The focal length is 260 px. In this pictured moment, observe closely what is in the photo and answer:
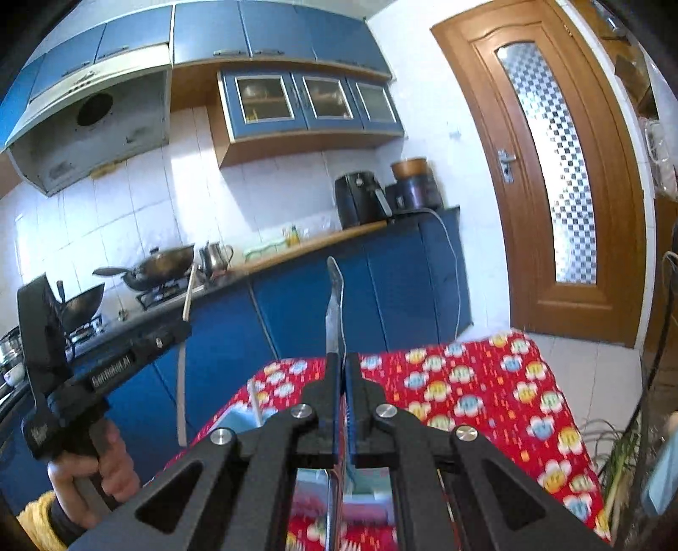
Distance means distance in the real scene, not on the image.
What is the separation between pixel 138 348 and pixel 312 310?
775 millimetres

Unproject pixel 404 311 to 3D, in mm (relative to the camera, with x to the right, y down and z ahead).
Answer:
(295, 80, 1177)

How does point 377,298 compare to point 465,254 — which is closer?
point 377,298

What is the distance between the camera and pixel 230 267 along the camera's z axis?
46.61 inches

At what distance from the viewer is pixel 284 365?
563 mm

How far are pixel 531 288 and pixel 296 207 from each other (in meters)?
1.387

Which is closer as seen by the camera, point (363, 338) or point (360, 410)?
point (360, 410)

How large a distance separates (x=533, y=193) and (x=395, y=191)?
2.582 feet

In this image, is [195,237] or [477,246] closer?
[195,237]

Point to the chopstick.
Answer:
[181,372]

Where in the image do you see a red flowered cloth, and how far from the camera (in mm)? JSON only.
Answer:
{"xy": [465, 381], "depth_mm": 347}

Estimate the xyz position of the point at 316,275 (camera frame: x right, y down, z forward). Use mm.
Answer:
(-82, -65, 900)

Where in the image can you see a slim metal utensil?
(332, 304)

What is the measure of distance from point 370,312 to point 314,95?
3.660 ft

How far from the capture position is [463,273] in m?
1.473

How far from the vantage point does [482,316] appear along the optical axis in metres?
1.506

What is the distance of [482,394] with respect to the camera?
30.8cm

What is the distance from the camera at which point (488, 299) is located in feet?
4.704

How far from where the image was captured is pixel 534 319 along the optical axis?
1.185 m

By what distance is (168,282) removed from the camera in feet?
2.665
